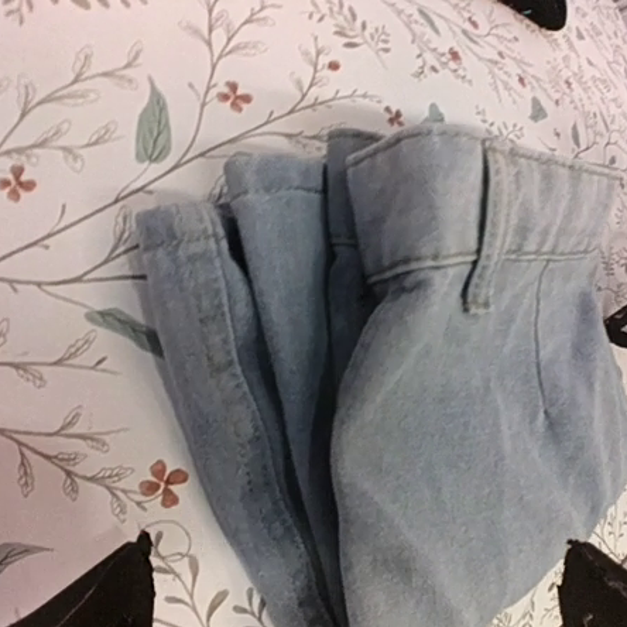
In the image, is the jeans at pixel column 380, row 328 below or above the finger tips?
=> above
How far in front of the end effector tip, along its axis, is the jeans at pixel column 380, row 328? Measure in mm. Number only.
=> 63
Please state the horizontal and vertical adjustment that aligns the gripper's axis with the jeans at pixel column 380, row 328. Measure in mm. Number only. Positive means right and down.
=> (7, -29)
